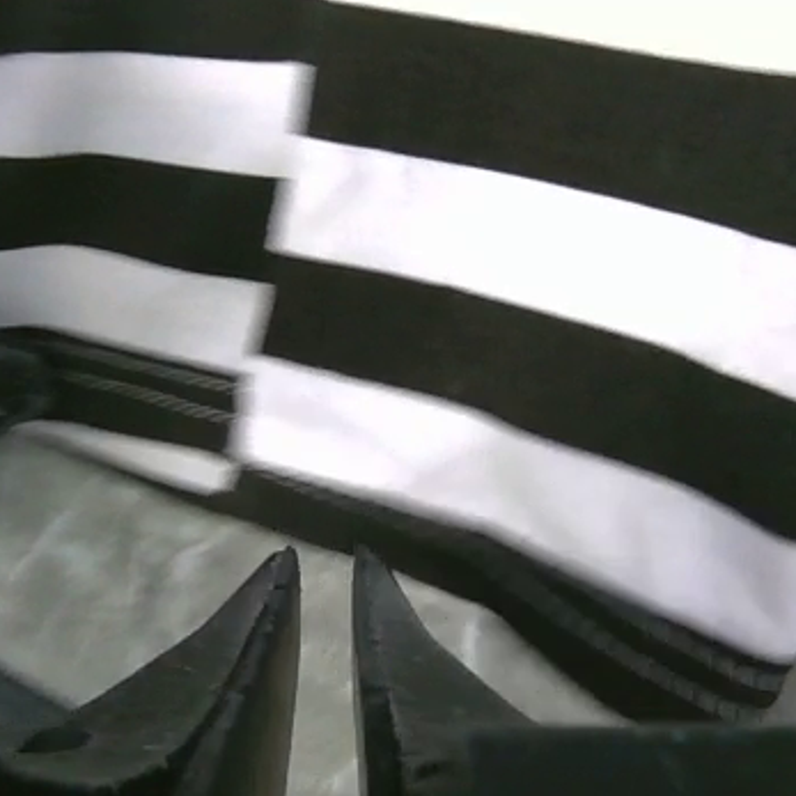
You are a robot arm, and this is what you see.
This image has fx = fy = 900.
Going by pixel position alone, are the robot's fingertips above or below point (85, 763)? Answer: Above
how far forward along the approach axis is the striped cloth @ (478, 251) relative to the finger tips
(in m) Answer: 0.037 meters
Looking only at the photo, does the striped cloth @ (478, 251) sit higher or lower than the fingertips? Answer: Higher
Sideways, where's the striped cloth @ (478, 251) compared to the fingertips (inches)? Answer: Right: 1.0 inches
